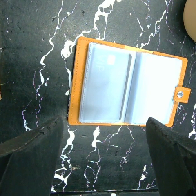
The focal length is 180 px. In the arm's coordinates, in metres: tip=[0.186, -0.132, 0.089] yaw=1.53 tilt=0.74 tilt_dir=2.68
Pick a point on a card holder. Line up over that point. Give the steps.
Card holder: at (128, 85)
Going straight down, the gripper lands at: (84, 103)
Gap right in the picture ≈ 0.057 m
Gap up in the picture ≈ 0.018 m
Picture right, in the arm's axes = (cos(yaw), sin(yaw)) = (cos(1.53), sin(1.53)) = (0.041, 0.999)
Picture up, in the arm's axes = (-sin(yaw), cos(yaw)) = (-0.999, 0.041)
Move = gap right × picture right + gap up × picture up = 0.057 × (0.041, 0.999) + 0.018 × (-0.999, 0.041) = (-0.016, 0.058) m
Goal = tip + move = (0.186, -0.132) + (-0.016, 0.058) = (0.170, -0.074) m
Length of the move = √((-0.016)² + 0.058²) = 0.060 m
Already lined up (within 0.02 m)? 0.060 ≥ 0.02, so no
